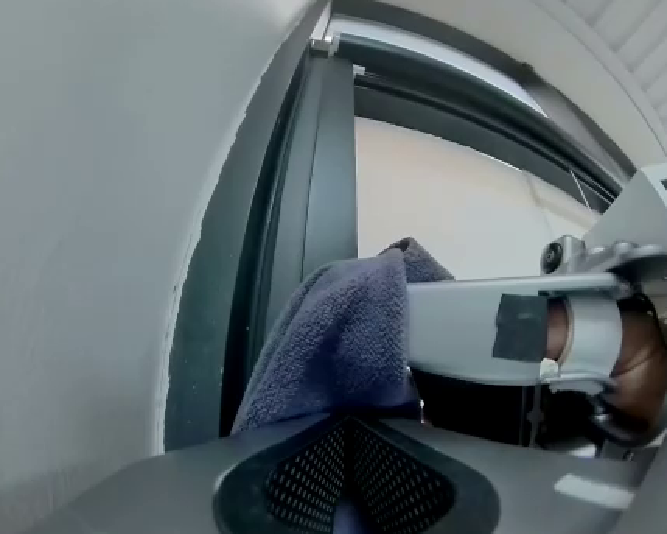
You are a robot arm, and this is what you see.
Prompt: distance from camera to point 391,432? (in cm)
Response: around 7 centimeters

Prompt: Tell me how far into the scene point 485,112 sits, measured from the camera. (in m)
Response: around 0.30 meters

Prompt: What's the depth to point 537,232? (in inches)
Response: around 13 inches

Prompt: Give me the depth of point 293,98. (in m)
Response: around 0.20 meters

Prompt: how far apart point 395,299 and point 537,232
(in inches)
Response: around 16 inches

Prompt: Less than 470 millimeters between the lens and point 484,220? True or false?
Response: true

